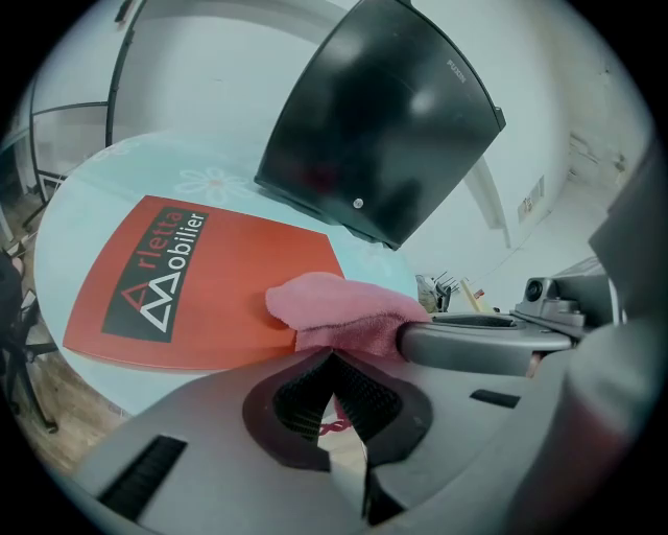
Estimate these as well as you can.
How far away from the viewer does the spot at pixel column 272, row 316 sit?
4.6 in
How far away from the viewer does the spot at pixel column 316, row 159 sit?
9.6 in
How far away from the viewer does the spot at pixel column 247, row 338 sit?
3.8 in
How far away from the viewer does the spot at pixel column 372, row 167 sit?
10.3 in
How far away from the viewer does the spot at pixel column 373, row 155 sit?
9.7 in
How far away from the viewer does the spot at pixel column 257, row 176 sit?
10.0 in
